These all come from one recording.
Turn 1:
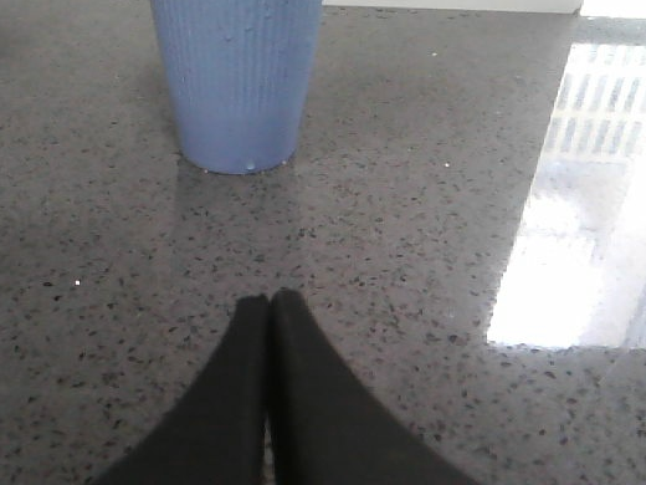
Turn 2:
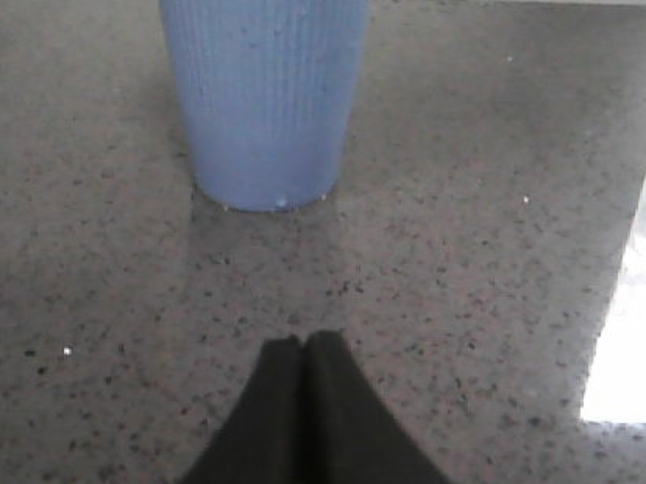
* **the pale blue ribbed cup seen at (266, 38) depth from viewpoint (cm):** 23.9
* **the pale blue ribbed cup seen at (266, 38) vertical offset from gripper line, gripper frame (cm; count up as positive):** 3.0
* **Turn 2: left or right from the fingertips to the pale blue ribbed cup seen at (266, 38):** left
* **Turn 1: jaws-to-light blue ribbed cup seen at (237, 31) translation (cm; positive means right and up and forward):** -1.2, 4.0, 14.1
